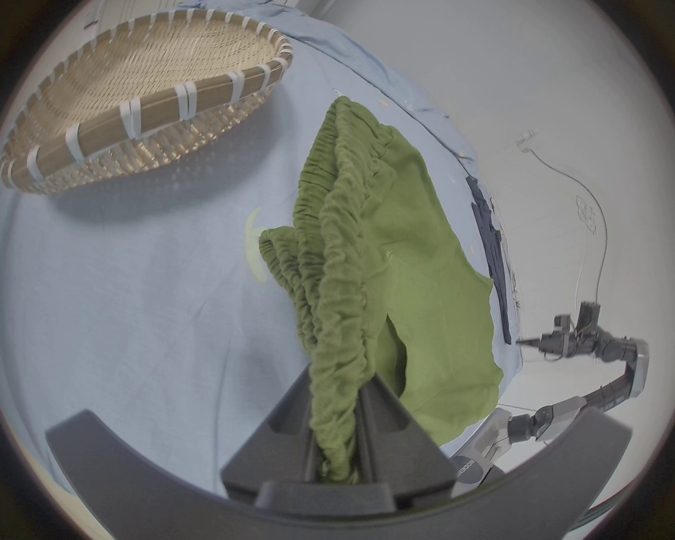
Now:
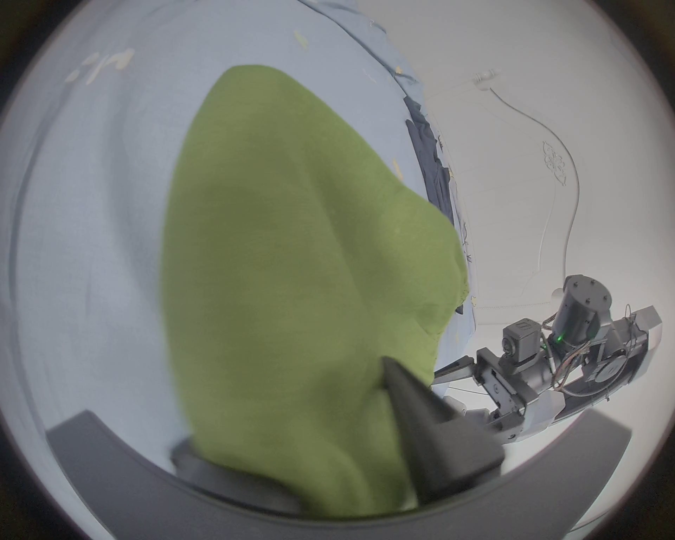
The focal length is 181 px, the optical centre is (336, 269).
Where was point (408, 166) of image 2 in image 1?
[476, 244]
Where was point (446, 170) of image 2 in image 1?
[498, 232]
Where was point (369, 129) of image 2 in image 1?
[460, 229]
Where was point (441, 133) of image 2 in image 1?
[492, 195]
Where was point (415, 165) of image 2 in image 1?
[479, 240]
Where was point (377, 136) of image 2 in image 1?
[463, 232]
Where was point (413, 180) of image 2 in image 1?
[479, 253]
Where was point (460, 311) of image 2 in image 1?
[508, 342]
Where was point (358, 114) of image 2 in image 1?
[456, 221]
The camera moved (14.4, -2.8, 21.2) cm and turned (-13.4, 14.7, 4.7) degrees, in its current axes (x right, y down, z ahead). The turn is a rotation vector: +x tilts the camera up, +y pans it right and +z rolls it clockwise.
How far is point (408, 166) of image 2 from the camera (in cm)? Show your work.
Same point in image 1: (476, 244)
Lens distortion: too large to triangulate
Depth by eye ≈ 29.3 cm
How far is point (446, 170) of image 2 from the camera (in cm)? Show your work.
Same point in image 1: (498, 232)
Lens distortion: too large to triangulate
Depth by eye ≈ 58.3 cm
